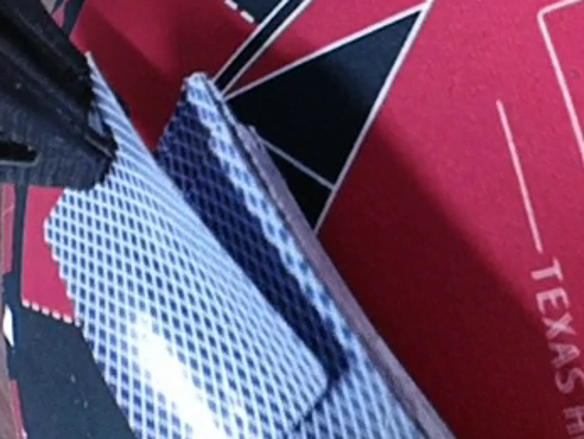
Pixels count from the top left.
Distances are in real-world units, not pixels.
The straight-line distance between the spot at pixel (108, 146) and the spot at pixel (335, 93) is 5 centimetres.
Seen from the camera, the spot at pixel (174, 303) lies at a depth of 12 centimetres.
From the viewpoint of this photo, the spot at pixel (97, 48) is 17 centimetres away.
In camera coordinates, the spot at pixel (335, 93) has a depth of 12 centimetres.
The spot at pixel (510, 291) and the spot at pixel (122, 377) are 9 centimetres apart.
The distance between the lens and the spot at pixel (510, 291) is 10 centimetres.
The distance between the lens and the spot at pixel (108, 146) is 13 centimetres.
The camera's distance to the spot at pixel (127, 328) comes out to 12 centimetres.
